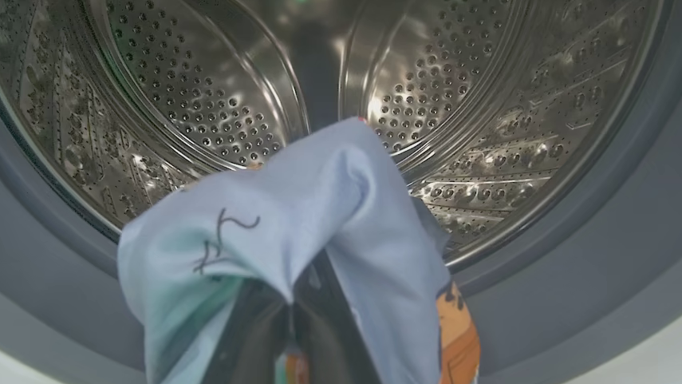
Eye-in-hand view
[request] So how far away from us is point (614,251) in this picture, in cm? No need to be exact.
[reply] About 17 centimeters
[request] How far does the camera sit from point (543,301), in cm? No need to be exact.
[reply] About 19 centimeters
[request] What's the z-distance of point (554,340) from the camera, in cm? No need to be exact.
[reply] About 17 centimeters
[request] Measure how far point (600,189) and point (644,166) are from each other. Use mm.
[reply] About 20 millimeters
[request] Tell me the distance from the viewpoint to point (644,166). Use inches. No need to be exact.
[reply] About 7 inches
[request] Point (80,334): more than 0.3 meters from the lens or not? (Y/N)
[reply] N
